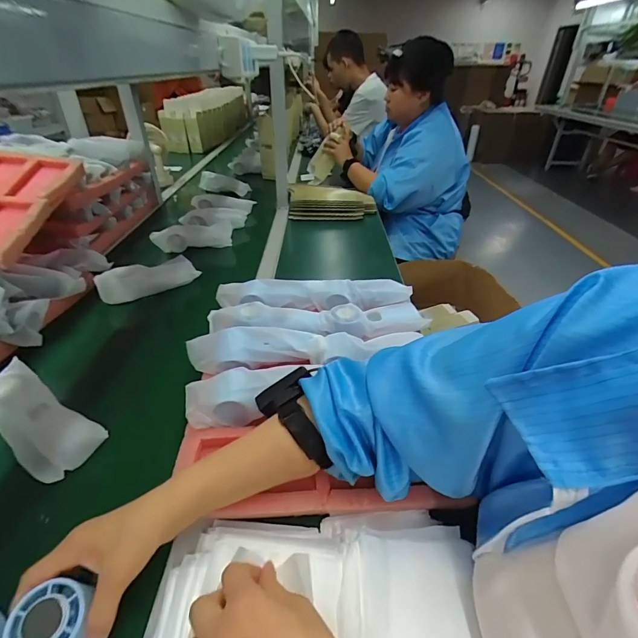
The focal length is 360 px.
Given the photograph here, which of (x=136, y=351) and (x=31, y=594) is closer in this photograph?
(x=31, y=594)

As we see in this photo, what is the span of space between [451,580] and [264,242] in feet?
3.533

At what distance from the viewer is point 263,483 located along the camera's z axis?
0.353 metres

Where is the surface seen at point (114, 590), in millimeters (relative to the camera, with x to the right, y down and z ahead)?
(-166, 221, 293)

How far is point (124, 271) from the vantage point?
73.4 cm

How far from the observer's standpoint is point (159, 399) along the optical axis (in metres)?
0.945

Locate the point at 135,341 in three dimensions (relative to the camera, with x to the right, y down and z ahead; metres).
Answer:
(-0.428, 0.051, 0.840)

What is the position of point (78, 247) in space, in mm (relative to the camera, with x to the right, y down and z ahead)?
(-564, -168, 845)

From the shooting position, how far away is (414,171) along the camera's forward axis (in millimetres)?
1262

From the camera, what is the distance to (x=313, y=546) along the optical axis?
0.343 metres

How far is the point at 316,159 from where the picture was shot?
1.382 m

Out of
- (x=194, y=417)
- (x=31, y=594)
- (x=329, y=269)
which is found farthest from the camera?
(x=329, y=269)

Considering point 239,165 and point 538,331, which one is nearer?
point 538,331

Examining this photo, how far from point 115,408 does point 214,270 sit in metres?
0.431

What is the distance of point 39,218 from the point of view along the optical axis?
2.167 ft

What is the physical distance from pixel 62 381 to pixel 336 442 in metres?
0.698

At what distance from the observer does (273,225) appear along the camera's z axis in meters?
1.235

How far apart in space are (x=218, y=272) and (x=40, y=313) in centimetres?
46.4

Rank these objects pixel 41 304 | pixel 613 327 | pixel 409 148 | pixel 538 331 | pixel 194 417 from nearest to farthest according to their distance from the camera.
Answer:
pixel 613 327, pixel 538 331, pixel 194 417, pixel 41 304, pixel 409 148

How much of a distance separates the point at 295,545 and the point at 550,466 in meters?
0.244

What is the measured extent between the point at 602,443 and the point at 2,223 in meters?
0.862

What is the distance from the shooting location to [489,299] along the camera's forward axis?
1287mm

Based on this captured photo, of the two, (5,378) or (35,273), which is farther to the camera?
(35,273)
